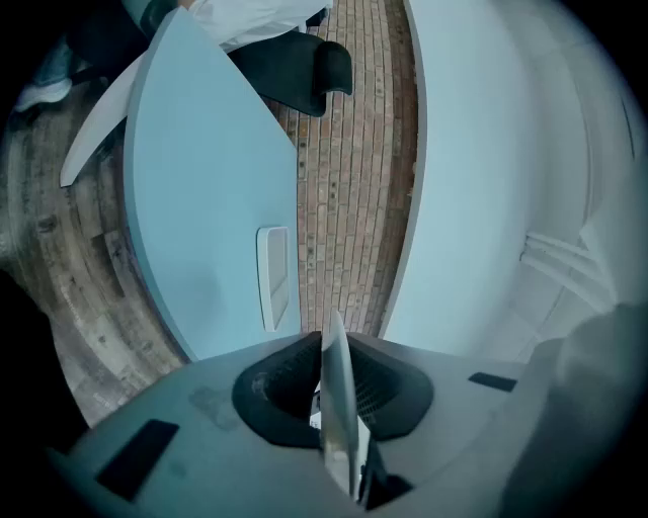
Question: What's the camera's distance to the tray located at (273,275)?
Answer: The camera is 0.473 m from the tray located at (273,275).

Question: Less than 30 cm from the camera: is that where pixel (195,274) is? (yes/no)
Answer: yes

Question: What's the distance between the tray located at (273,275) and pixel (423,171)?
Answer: Around 0.876 m, point to point.

